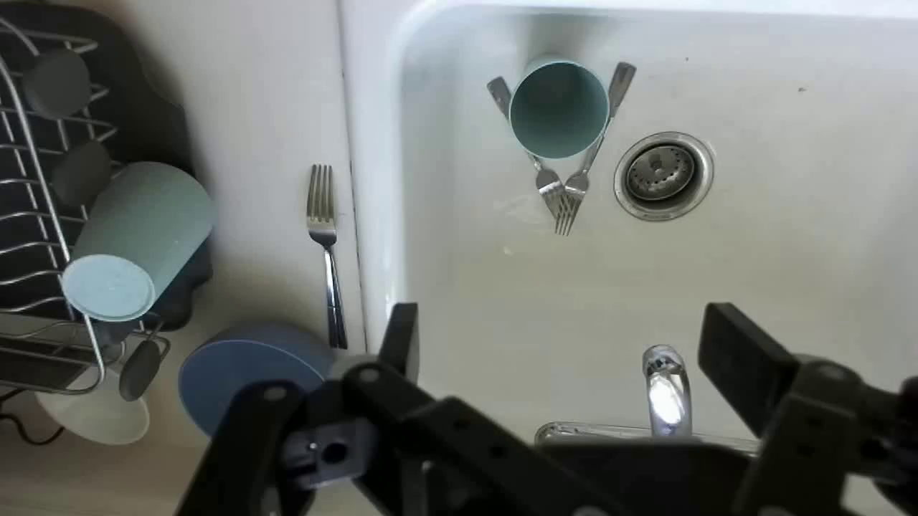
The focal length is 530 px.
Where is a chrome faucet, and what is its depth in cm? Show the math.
Position in the image: (668, 393)
Endpoints: (647, 394), (689, 389)
Size in the image = √((689 - 647)² + (394 - 389)²) = 42 px
Actual size ≈ 2.6 cm
Depth = focal length × actual size / size in the image = 530 × 2.6 / 42 = 32.8 cm
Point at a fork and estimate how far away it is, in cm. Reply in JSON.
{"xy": [326, 243], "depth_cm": 49.3}
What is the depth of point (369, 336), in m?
0.543
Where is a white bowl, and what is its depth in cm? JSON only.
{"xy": [101, 413], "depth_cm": 62.1}
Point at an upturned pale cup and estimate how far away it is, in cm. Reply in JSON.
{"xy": [135, 243], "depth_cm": 35.8}
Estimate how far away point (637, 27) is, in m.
0.537
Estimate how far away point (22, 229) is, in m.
0.469
